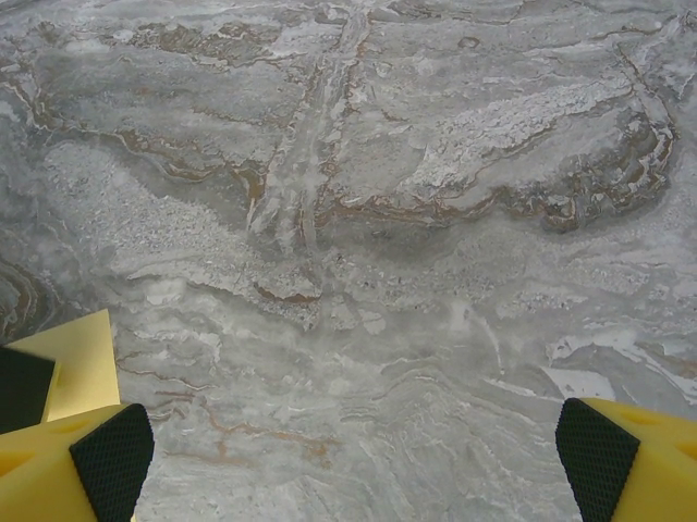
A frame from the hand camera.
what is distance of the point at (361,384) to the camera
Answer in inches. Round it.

9in

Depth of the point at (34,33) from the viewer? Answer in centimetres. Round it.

35cm

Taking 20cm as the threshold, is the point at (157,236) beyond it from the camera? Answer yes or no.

yes

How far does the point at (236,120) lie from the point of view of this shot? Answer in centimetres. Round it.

29cm

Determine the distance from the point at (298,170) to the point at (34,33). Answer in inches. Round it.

11in

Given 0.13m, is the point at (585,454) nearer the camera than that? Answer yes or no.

yes

